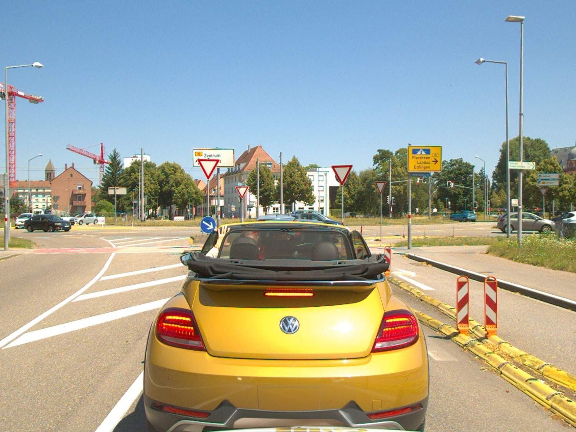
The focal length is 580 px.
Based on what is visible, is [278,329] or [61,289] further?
[61,289]

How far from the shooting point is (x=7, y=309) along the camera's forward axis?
984 cm

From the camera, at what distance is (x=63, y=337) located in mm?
7318

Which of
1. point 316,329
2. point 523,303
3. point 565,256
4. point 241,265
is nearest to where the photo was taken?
point 316,329

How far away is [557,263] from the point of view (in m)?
15.2

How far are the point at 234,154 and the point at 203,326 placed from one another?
22.5 meters

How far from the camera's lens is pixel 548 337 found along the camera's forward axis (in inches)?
293

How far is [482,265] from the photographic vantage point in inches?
647

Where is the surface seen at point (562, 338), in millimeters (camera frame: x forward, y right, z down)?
(7386, 3496, 1486)

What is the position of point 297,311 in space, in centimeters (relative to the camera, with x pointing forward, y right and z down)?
(337, 6, 53)

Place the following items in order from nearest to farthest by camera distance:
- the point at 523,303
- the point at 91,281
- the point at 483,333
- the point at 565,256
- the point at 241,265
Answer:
the point at 241,265 → the point at 483,333 → the point at 523,303 → the point at 91,281 → the point at 565,256

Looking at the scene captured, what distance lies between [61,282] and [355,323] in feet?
40.1

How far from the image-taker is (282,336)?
325 cm

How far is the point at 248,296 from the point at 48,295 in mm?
9134

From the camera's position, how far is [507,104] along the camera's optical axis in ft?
108

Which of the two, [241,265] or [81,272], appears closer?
[241,265]

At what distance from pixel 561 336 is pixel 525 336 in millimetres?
446

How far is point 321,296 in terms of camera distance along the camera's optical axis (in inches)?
137

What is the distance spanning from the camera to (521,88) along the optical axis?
68.4 ft

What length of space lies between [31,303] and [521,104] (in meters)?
17.4

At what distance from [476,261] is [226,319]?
1559 cm

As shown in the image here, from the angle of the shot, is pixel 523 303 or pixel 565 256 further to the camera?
pixel 565 256

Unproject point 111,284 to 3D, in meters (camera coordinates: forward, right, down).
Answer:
(13.06, -3.96, 1.47)
